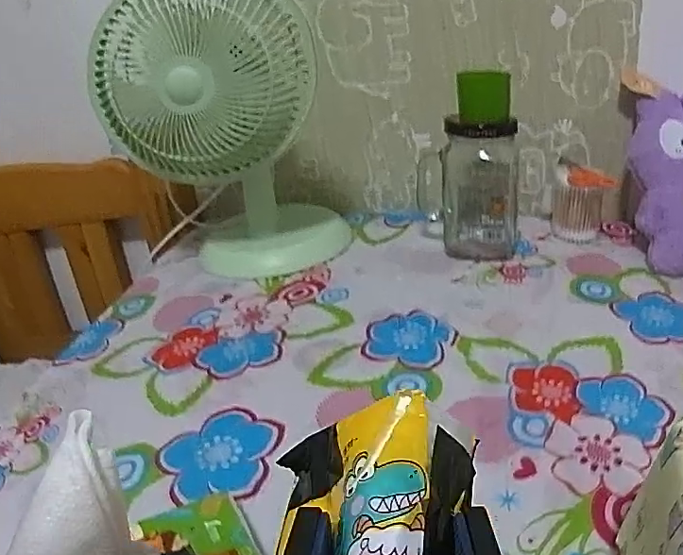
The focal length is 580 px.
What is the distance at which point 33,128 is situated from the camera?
779mm

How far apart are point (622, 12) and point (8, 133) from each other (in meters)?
0.859

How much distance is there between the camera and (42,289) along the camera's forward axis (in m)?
0.887

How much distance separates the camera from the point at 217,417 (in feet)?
1.307

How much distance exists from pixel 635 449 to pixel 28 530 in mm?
334

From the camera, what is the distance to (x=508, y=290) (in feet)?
1.698

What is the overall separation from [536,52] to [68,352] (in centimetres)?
58.5

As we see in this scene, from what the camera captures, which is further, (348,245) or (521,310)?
(348,245)

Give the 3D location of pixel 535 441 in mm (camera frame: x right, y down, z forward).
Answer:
(121, 100, 339)

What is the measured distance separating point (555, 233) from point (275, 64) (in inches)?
14.09

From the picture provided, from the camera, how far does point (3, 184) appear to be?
80.0cm

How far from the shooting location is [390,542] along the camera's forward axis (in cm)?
9.8

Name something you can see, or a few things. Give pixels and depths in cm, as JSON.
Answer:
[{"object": "yellow cartoon-printed tissue pack", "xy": [381, 545], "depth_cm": 9.8}]

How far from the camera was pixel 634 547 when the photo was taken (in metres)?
0.220

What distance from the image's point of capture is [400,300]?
0.521 meters

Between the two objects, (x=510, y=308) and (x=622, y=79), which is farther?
(x=622, y=79)

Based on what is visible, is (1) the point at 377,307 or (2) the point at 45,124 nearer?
(1) the point at 377,307

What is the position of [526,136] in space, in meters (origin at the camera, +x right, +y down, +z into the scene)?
(0.214, -0.173, 0.653)
